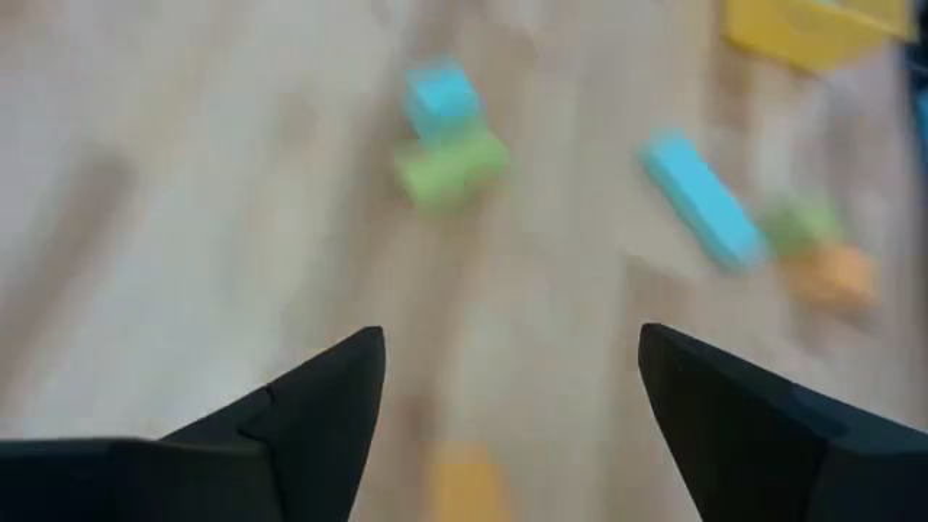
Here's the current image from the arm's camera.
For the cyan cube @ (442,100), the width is 3.9 cm.
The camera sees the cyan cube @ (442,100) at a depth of 25.6 cm.
